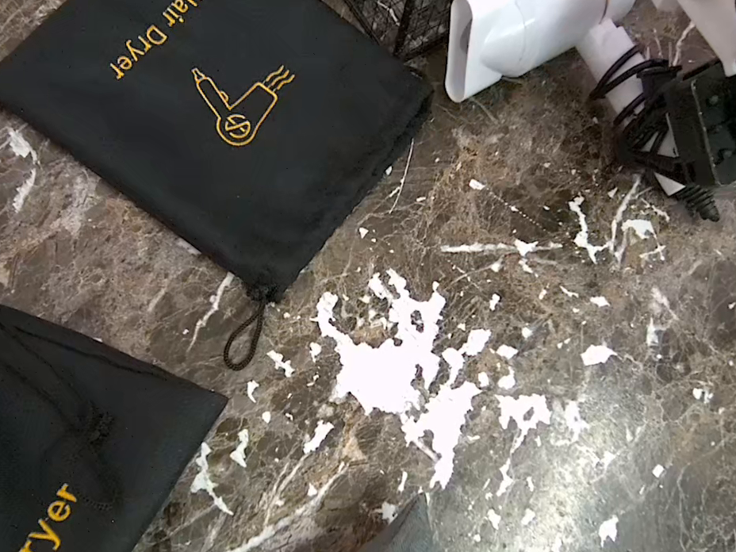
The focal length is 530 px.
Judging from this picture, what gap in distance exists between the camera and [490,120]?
1.423 ft

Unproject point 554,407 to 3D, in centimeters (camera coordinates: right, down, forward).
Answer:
(12.8, 8.6, 36.4)

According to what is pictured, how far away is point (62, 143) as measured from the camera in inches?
14.27

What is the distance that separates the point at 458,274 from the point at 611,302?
117 millimetres

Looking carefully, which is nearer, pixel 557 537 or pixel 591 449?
pixel 557 537

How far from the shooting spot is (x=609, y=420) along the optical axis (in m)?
0.367

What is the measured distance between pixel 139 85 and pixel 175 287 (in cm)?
14.0

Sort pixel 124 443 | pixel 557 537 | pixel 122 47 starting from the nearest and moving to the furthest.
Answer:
pixel 124 443
pixel 557 537
pixel 122 47

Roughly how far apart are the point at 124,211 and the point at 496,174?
0.887 ft

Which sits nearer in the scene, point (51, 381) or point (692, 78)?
point (51, 381)

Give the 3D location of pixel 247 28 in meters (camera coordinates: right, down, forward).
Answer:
(-0.091, -0.171, 0.416)

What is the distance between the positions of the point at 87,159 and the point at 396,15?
0.851 feet

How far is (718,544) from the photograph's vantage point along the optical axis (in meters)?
0.350

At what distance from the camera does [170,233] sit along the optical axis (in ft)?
1.190

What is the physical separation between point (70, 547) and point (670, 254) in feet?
1.431

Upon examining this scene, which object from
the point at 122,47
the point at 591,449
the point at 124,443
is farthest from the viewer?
the point at 122,47

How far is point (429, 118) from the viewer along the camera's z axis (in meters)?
0.425

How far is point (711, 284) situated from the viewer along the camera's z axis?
416mm

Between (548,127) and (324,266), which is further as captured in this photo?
(548,127)

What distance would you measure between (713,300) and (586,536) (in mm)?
201

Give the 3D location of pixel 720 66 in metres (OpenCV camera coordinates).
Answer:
(0.212, -0.117, 0.337)

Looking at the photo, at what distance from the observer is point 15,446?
25.2cm

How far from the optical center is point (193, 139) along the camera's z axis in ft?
1.255
